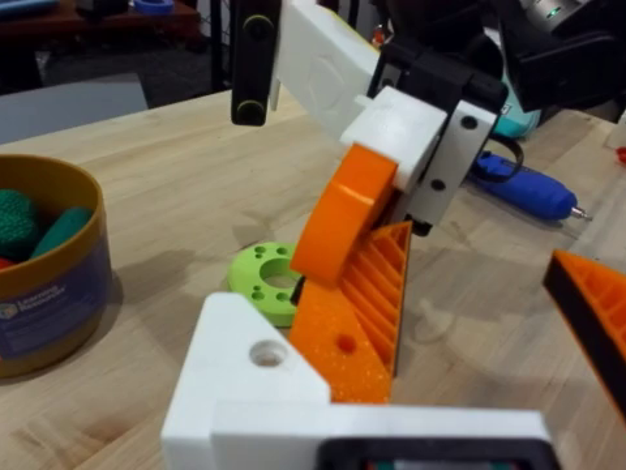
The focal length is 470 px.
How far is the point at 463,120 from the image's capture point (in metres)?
0.214

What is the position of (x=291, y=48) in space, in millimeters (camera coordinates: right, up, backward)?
(-13, 117, -302)

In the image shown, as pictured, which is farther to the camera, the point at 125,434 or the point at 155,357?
the point at 155,357

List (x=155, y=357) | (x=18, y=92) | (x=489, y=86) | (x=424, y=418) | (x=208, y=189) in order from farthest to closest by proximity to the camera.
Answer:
(x=18, y=92) > (x=208, y=189) > (x=155, y=357) > (x=489, y=86) > (x=424, y=418)

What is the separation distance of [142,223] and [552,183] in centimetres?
44.0

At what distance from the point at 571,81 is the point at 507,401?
0.720 ft

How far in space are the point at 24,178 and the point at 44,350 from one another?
0.396 feet

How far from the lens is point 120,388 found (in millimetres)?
315

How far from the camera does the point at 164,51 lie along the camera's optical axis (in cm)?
318.7

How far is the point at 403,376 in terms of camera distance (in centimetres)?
34.8

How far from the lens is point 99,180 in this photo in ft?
1.659

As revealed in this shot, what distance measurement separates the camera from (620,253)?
507 millimetres

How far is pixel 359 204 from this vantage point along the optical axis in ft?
0.532

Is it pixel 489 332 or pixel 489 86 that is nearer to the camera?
pixel 489 86

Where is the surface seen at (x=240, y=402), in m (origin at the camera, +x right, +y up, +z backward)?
(-0.013, -0.031, -0.088)

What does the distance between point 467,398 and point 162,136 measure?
46.5 centimetres

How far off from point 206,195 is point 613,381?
43.1 centimetres

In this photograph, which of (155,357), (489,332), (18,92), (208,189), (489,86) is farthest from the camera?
(18,92)

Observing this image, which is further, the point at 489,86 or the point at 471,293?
the point at 471,293

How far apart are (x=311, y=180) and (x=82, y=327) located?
30.5cm

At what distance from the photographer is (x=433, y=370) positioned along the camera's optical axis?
13.96 inches

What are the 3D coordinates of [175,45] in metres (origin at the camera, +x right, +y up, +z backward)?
(-0.917, 1.268, -3.218)

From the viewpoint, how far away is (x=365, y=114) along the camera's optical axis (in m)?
0.197
